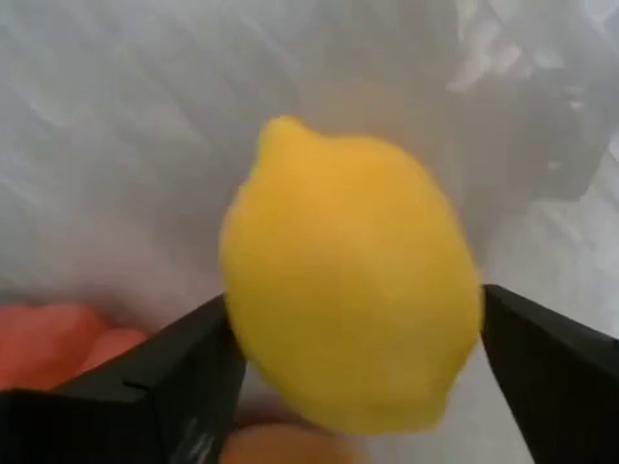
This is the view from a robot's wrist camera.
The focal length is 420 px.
Question: From the wrist camera view, how far is the yellow lemon at (352, 279) from the fingertips? Round it. Use a full sentence.
Answer: The Euclidean distance from the gripper fingertips to the yellow lemon at (352, 279) is 1 inch.

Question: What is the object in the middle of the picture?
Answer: A lemon

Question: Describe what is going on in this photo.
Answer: A yellow lemon is between two dark gripper fingers, seen from close up. Behind it is a pale, shiny grey surface that looks like plastic. Part of a red object shows at the lower left, and part of an orange one at the bottom.

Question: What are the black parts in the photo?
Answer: Gripper fingers

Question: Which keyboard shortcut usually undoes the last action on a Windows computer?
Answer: Ctrl+Z

